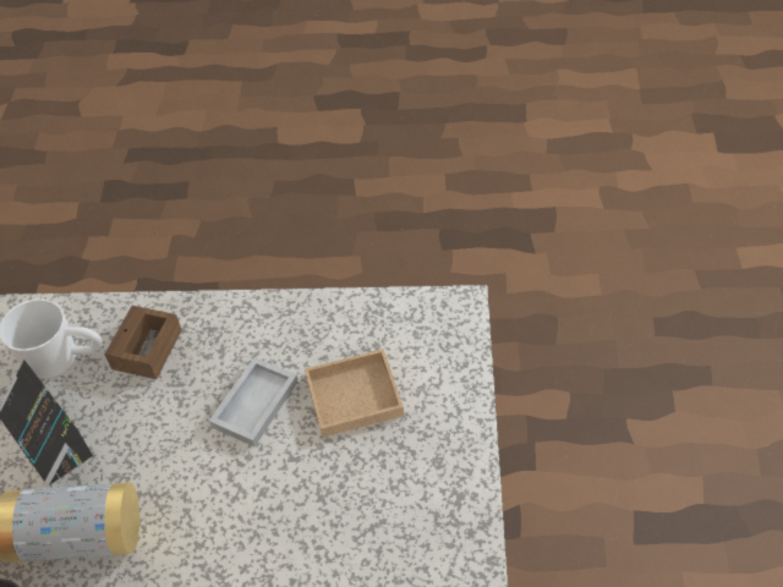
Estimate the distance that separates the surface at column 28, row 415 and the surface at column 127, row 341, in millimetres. 130
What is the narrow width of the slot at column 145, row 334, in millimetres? 28
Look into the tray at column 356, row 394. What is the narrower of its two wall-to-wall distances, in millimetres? 72
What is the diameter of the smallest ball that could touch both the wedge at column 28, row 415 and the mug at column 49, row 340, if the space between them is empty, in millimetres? 6
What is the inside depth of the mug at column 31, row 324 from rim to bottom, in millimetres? 58
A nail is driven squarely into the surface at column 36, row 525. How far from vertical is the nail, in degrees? 28
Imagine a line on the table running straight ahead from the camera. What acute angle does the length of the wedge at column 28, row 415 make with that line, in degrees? 38
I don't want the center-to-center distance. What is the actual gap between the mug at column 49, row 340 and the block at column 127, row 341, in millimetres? 9
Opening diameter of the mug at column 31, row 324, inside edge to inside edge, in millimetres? 67
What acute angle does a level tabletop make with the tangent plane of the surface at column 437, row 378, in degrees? 0
